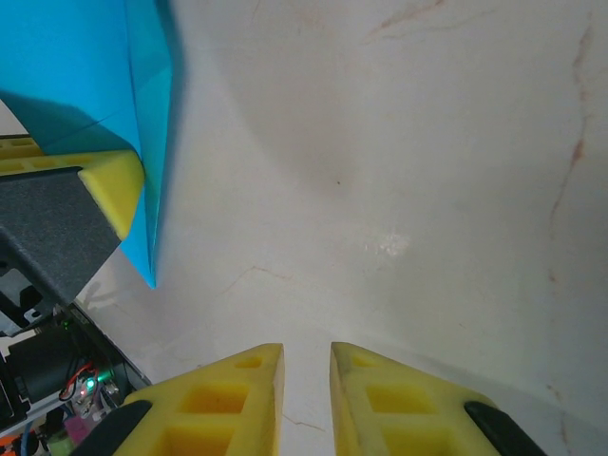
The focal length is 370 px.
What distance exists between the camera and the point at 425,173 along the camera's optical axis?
0.264 ft

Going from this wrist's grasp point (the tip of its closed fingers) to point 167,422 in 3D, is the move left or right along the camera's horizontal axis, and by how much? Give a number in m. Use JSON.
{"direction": "left", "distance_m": 0.023}

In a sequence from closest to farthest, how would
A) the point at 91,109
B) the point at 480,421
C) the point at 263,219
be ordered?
the point at 480,421 < the point at 263,219 < the point at 91,109

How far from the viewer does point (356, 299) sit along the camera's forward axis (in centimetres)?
10.6

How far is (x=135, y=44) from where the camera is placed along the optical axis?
0.133m

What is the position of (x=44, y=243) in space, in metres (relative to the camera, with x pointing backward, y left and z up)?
(-0.136, 0.095, -0.006)

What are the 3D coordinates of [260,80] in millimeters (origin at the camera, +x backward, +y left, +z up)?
(-107, 12, 42)

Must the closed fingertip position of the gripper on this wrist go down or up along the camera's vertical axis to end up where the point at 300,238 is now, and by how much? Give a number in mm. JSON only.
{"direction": "up", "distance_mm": 30}

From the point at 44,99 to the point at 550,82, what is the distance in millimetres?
158

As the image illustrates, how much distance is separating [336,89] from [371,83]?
0.010m

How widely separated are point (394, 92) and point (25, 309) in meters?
0.161

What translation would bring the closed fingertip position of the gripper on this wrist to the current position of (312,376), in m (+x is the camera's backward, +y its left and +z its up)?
(-0.039, -0.002, -0.019)

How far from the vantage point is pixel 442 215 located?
0.264 feet

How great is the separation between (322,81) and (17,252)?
12.1 centimetres

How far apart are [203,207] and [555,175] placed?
0.120 metres

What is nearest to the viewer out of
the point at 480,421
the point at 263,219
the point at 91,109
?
the point at 480,421

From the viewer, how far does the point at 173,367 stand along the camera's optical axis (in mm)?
238

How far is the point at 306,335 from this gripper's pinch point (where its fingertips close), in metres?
0.034

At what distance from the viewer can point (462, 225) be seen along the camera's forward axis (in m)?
0.078

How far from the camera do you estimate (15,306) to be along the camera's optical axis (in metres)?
0.146

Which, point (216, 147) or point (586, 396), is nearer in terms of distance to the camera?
point (586, 396)

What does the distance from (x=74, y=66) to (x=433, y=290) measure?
0.142 m

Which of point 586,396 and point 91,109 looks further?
point 91,109

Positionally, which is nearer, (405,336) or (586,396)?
(586,396)

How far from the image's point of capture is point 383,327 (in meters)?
0.102

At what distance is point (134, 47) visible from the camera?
5.29 inches

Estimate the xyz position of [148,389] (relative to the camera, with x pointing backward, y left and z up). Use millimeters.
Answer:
(-68, 28, -30)
